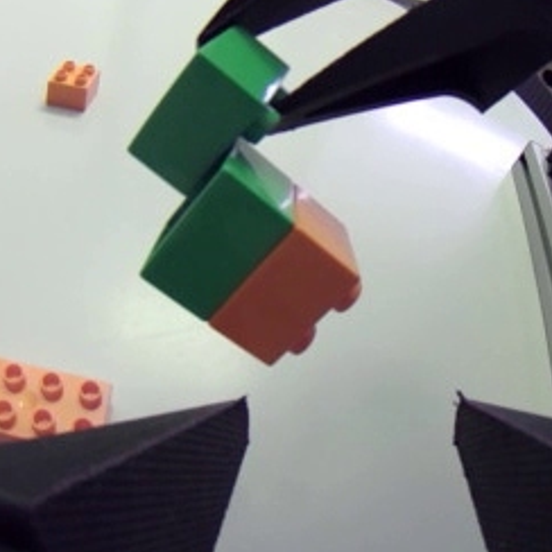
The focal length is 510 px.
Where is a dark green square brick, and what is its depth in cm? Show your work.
Location: (229, 225)
Opposite edges: (187, 202), (254, 263)
Size in pixels = √((254 - 187)² + (263 - 202)²) = 91 px
Actual size ≈ 1.9 cm
Distance from the camera = focal length × actual size / size in pixels = 510 × 1.9 / 91 = 10.6 cm
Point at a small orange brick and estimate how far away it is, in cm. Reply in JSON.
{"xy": [73, 78], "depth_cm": 30.2}
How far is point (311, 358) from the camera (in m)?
0.25
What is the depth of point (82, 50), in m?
0.36
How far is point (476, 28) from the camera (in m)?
0.12
